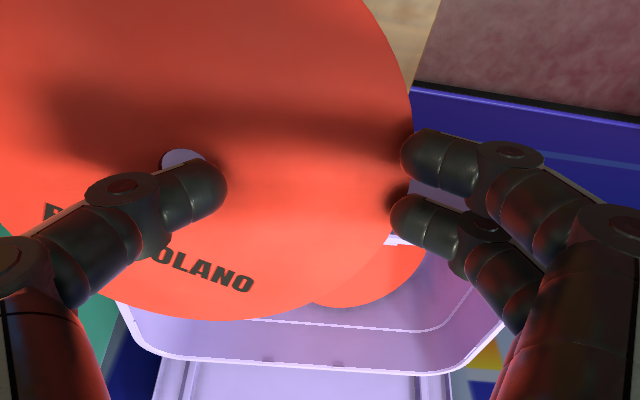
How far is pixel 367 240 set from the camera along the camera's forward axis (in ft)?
0.460

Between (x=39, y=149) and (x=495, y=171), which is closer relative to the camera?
(x=495, y=171)

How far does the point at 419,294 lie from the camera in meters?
0.432

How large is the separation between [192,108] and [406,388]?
0.414 m

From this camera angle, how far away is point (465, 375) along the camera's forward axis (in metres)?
0.471

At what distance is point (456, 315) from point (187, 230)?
12.48 inches

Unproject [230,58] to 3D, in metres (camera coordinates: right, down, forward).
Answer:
(-0.025, -0.039, 0.105)

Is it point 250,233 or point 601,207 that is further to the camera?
point 250,233

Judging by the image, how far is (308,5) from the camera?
0.098m

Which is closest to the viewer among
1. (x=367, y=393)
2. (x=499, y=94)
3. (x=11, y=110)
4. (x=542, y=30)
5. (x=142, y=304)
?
(x=11, y=110)

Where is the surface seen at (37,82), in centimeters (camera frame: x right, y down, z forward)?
(-8.1, -3.4, 10.9)

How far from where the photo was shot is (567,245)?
74 millimetres

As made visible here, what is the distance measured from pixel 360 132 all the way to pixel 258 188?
0.128 feet

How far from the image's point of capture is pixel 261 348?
0.379 meters

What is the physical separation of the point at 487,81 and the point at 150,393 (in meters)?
1.069

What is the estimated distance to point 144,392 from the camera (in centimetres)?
40.2

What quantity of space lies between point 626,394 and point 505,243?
63mm

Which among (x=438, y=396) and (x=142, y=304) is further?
(x=438, y=396)

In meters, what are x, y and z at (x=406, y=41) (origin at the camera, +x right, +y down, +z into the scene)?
(0.062, -0.114, 0.272)

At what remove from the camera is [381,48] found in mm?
103

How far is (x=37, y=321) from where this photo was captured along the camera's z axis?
0.063 m

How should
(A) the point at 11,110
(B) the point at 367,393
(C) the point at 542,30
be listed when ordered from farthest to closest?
(C) the point at 542,30 → (B) the point at 367,393 → (A) the point at 11,110

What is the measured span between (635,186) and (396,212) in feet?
3.256
